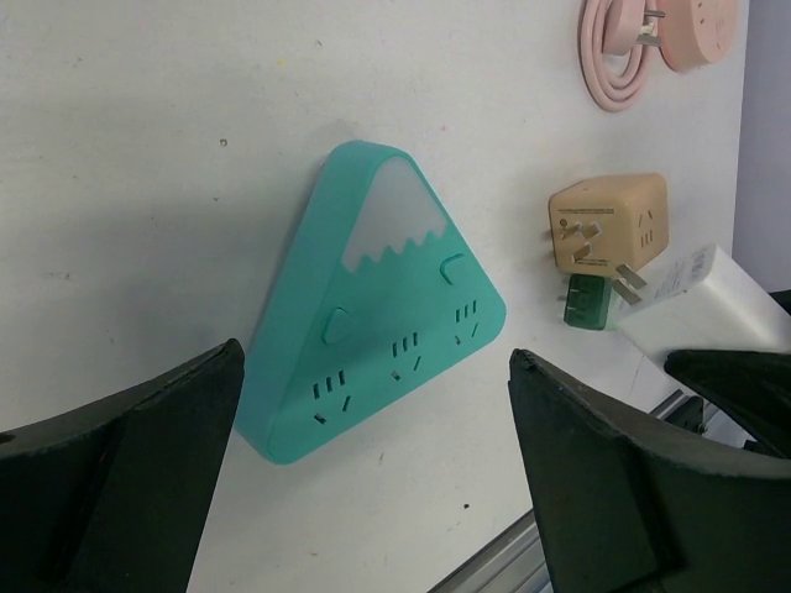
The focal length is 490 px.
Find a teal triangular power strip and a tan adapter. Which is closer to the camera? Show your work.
Teal triangular power strip: at (383, 299), depth ≈ 20.2 cm
Tan adapter: at (608, 221), depth ≈ 30.4 cm
Depths: 20.2 < 30.4
Closer to the camera: teal triangular power strip
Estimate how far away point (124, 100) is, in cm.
16.9
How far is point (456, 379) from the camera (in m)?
0.298
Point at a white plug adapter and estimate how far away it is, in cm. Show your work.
Location: (698, 303)
Opposite edges: (696, 251), (706, 348)
Apparent span = √((706 − 696)² + (348 − 251)²) = 98 px
Physical span ≈ 4.4 cm
Depth = focal length × physical span / apparent span = 490 × 4.4 / 98 = 22.0 cm
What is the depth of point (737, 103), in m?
0.534
